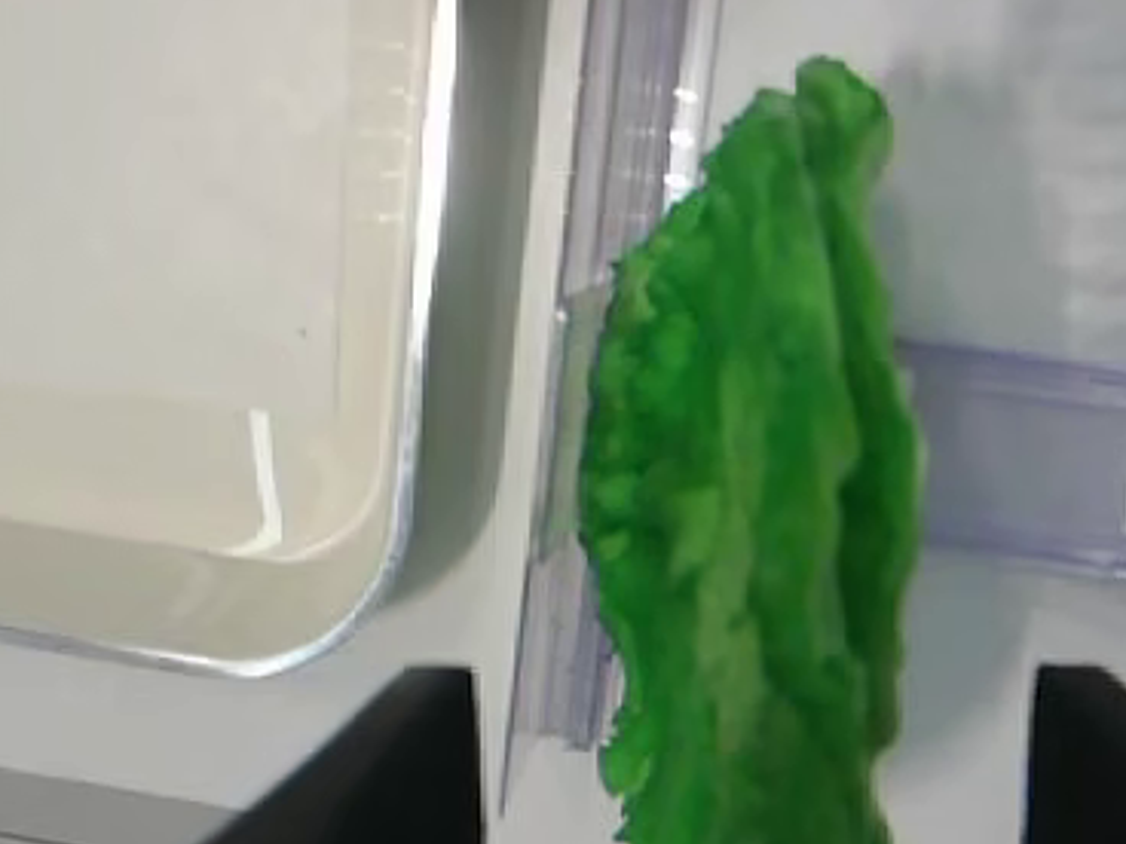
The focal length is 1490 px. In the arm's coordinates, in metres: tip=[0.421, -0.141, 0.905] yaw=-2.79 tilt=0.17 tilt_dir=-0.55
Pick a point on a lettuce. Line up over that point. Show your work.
Lettuce: at (757, 658)
Where the gripper would land: (787, 605)
Error right in the picture ~ -0.004 m
Error up in the picture ~ -0.007 m
Picture right, in the arm's axes = (cos(yaw), sin(yaw)) = (cos(-2.79), sin(-2.79)) = (-0.939, -0.344)
Picture up, in the arm's axes = (-sin(yaw), cos(yaw)) = (0.344, -0.939)
Move = error right * picture right + error up * picture up = -0.004 * (-0.939, -0.344) + (-0.007) * (0.344, -0.939) = (0.001, 0.008) m
Goal = tip + move = (0.421, -0.141) + (0.001, 0.008) = (0.422, -0.133) m
Length of the move = sqrt(0.001**2 + 0.008**2) = 0.008 m
Lined up already (within 0.02 m)? 0.008 < 0.02, so yes
